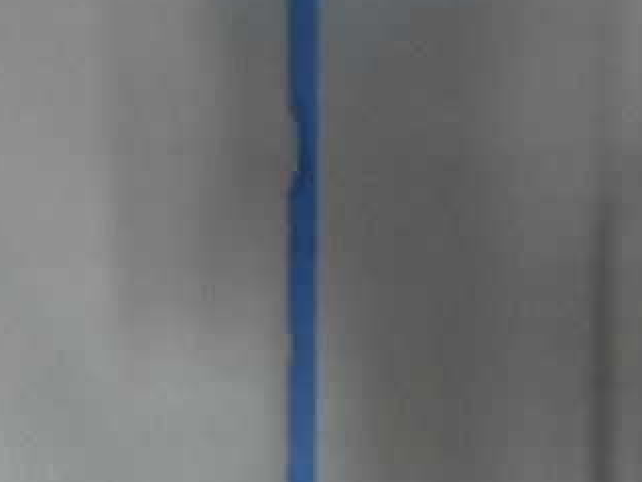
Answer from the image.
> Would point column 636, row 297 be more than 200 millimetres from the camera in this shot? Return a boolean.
true
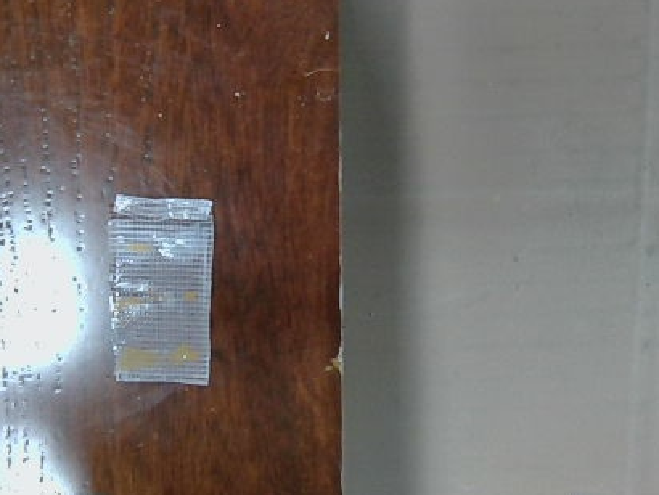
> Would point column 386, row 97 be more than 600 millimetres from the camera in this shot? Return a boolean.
false
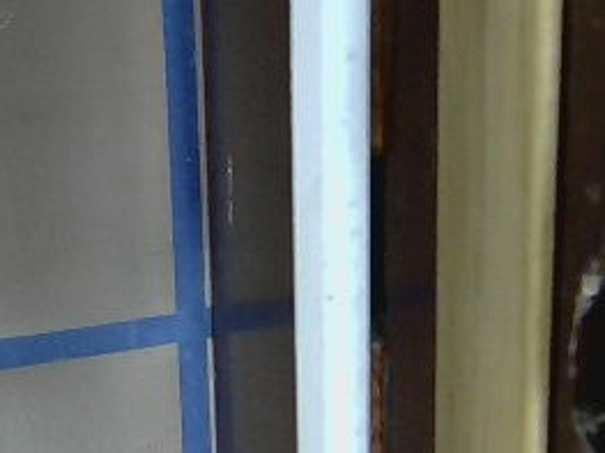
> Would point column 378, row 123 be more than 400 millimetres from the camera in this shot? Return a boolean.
false
